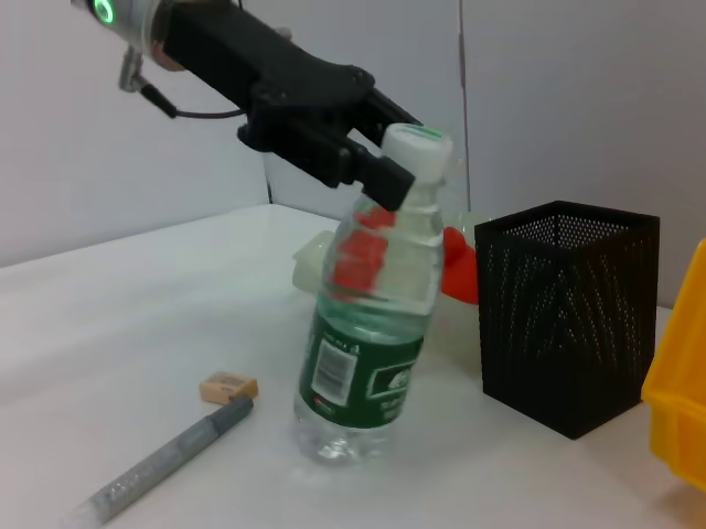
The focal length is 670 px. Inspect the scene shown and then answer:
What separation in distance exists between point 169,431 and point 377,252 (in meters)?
0.194

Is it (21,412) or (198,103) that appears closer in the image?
(21,412)

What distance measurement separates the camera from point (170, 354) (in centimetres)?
52.1

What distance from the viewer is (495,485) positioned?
335 mm

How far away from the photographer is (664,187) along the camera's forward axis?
493 millimetres

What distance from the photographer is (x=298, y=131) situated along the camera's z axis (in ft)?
0.988

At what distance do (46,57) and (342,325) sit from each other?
2.112 ft

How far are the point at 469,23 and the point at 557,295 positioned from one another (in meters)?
0.347

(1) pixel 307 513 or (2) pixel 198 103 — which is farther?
(2) pixel 198 103

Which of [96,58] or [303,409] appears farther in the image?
[96,58]

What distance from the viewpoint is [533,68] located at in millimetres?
559

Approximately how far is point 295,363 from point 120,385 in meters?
0.125

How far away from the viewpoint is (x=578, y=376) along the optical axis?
353mm

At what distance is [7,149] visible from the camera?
78.7 cm

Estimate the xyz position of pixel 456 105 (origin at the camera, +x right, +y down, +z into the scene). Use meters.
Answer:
(0.091, -0.155, 0.642)

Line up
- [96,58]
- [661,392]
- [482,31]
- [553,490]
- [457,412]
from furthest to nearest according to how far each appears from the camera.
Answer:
1. [96,58]
2. [482,31]
3. [457,412]
4. [553,490]
5. [661,392]

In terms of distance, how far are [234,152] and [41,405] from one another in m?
0.553

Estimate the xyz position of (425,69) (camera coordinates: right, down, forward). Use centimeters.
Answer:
(6.4, -19.4, 66.2)

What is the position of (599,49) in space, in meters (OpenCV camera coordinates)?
(0.179, -0.163, 0.506)

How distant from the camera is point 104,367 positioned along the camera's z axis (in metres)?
0.510

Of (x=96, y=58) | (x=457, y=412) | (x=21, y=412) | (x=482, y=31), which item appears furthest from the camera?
(x=96, y=58)

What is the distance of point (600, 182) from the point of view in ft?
1.760

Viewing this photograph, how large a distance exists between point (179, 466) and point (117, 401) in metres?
0.108
